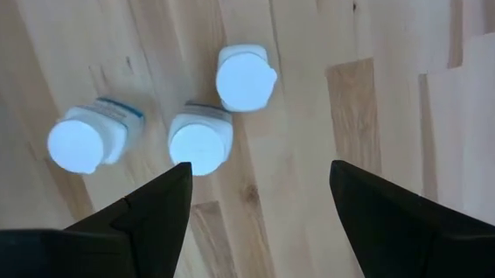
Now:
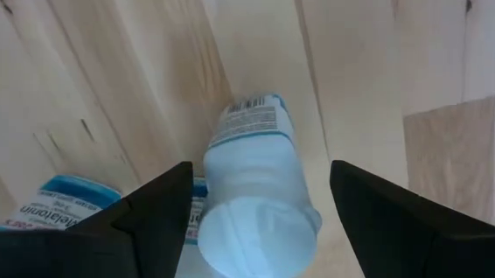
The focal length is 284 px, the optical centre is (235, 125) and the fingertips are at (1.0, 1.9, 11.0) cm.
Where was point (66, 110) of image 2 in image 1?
[117, 49]
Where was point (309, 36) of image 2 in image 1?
[274, 12]
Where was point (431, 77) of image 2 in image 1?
[339, 44]
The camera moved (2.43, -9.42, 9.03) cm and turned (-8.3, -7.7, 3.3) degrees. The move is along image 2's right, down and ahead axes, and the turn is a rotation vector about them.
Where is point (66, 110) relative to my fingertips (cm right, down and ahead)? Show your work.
Same point in image 1: (117, 49)
Lens distortion: small
With the camera's turn undone = (117, 49) rotated by (8.3, 7.7, -3.3) degrees = (150, 14)
Disparity in y = 14 - 110 = -96 px
Pixels from centre = 14 - 125 = -111 px
Depth = (focal length * move down - pixels from centre * move ahead) / disparity = (284 * (-9.42) - (-111) * 9.03) / (-96) = (-2675.28 - (-1002.33)) / (-96) = -1672.95 / (-96) = 17.4 cm
Right of the camera = (x - centre x) * depth / focal length = (66 - 235) * 17.4 / 284 = -10.4 cm
Down from the camera = (y - centre y) * depth / focal length = (110 - 125) * 17.4 / 284 = -0.9 cm
Offset = (right, down, depth) - fingertips = (-10.4, -0.9, 17.4) - (1.0, 1.9, 11.0) = (-11.4, -2.8, 6.4) cm
If I closed now, would that point be between the fingertips? no
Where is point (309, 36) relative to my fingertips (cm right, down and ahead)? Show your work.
Same point in image 1: (274, 12)
Lens distortion: small
With the camera's turn undone = (274, 12) rotated by (8.3, 7.7, -3.3) degrees = (310, -47)
Disparity in y = -47 - 36 = -83 px
Pixels from centre = -47 - 125 = -172 px
Depth = (focal length * move down - pixels from centre * move ahead) / disparity = (284 * (-9.42) - (-172) * 9.03) / (-83) = (-2675.28 - (-1553.16)) / (-83) = -1122.12 / (-83) = 13.5 cm
Right of the camera = (x - centre x) * depth / focal length = (309 - 235) * 13.5 / 284 = 3.5 cm
Down from the camera = (y - centre y) * depth / focal length = (36 - 125) * 13.5 / 284 = -4.2 cm
Offset = (right, down, depth) - fingertips = (3.5, -4.2, 13.5) - (1.0, 1.9, 11.0) = (2.5, -6.1, 2.5) cm
If I closed now, would that point be between the fingertips? no
